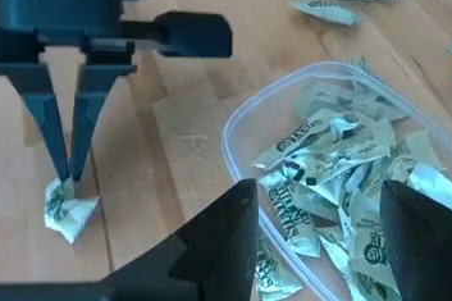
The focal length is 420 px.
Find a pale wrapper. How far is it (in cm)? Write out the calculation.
Location: (67, 213)
Edges: (45, 194), (86, 222)
Span in the image = sqrt((86 - 45)^2 + (222 - 194)^2) = 50 px
Real span ≈ 2.9 cm
Depth = focal length * real span / span in the image = 420 * 2.9 / 50 = 24.4 cm
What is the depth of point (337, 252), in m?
0.21
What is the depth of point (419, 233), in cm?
8.2
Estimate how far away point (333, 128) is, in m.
0.22
